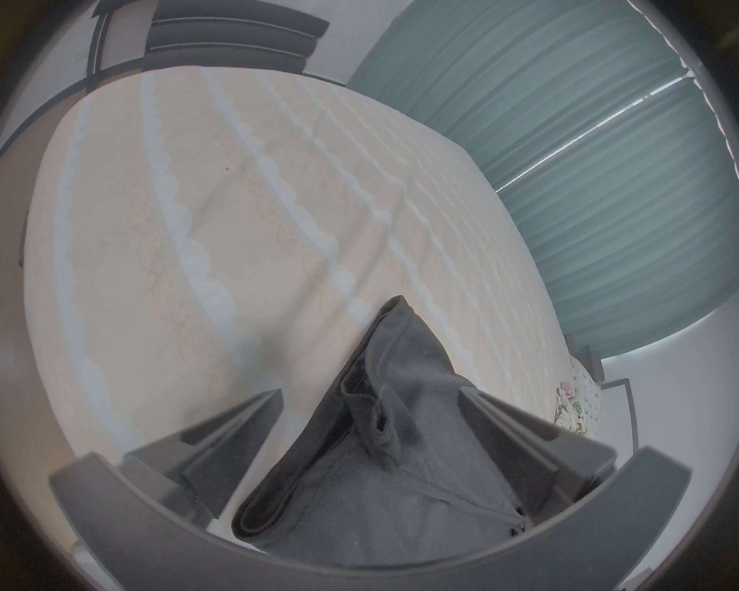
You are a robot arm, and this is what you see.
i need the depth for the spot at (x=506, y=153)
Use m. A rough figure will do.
approximately 0.99m
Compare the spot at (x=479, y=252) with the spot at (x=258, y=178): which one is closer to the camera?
the spot at (x=258, y=178)
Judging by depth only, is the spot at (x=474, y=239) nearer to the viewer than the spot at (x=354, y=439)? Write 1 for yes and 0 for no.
0
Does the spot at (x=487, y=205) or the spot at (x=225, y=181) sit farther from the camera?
the spot at (x=487, y=205)
